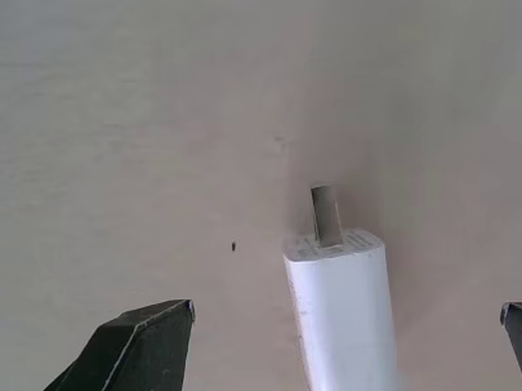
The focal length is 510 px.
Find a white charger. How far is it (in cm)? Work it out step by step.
Position in the image: (335, 267)
Opposite edges: (295, 315), (390, 303)
Size in pixels = sqrt((390 - 295)^2 + (315 - 303)^2) = 96 px
Physical size: about 2.3 cm
Depth = focal length * physical size / size in pixels = 510 * 2.3 / 96 = 12.2 cm
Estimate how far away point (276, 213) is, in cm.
13.8
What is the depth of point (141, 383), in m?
0.075
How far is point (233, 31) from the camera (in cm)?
12.5
